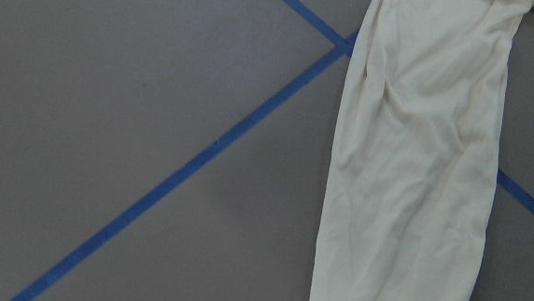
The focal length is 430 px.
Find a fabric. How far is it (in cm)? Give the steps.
Location: (411, 183)
Edges: (325, 195), (484, 228)
Size in the image = √((484 - 325)² + (228 - 195)²) = 162 px
Real size ≈ 11.1 cm
Distance from the camera = focal length × real size / size in the image = 430 × 11.1 / 162 = 29.5 cm
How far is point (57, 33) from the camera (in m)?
0.35
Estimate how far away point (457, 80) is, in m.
0.34
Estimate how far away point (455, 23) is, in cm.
35.6
